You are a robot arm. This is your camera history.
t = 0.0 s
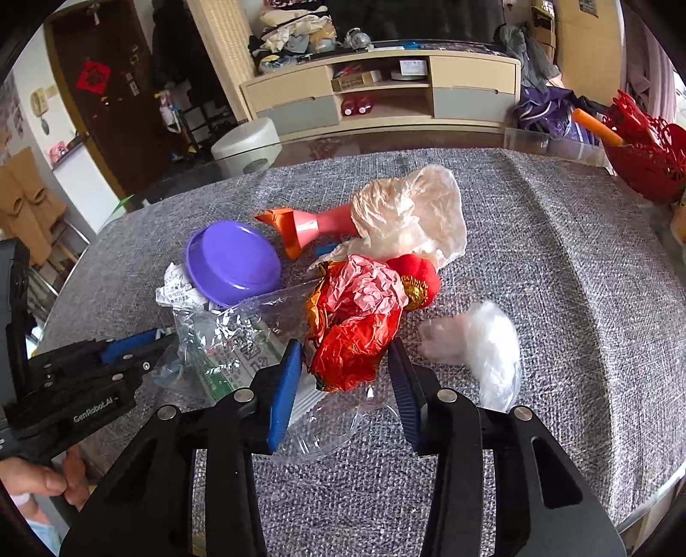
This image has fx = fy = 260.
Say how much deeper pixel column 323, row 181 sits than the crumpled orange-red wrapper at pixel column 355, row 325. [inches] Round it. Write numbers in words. Six inches
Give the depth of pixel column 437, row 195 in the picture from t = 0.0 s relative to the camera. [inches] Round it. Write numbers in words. Six inches
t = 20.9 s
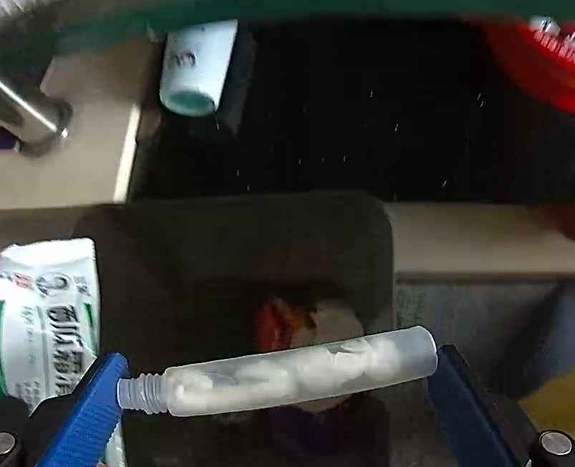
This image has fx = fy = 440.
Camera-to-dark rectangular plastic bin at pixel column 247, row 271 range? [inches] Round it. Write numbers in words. Nine inches
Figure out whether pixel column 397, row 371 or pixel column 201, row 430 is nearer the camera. Pixel column 397, row 371
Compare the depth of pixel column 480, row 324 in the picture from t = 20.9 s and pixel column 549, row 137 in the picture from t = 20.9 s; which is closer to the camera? Pixel column 549, row 137 in the picture from t = 20.9 s
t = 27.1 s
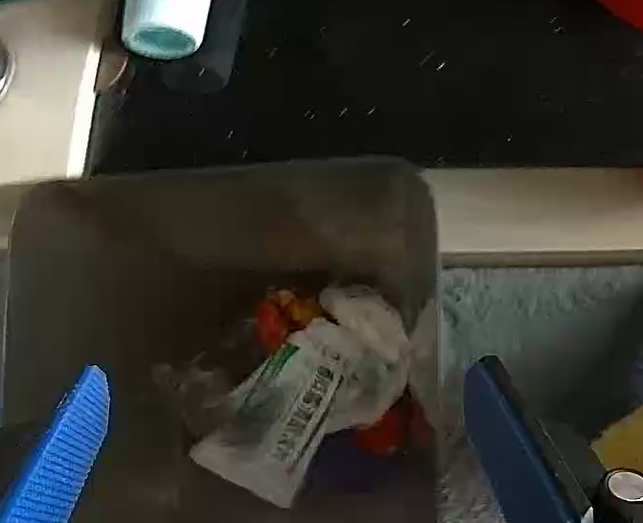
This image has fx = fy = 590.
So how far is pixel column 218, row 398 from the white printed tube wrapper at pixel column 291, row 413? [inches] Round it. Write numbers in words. One inch
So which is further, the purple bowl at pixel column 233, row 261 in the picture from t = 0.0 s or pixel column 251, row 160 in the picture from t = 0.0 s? Pixel column 251, row 160 in the picture from t = 0.0 s
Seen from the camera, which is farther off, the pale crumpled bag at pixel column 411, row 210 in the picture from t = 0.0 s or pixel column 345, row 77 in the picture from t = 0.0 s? Pixel column 345, row 77 in the picture from t = 0.0 s
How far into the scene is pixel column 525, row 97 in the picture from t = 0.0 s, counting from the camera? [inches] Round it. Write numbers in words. Thirty-four inches
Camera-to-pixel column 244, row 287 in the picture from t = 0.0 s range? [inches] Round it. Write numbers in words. Six inches
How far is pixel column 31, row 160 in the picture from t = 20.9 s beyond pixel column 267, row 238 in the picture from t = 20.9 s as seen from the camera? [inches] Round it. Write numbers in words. Two inches
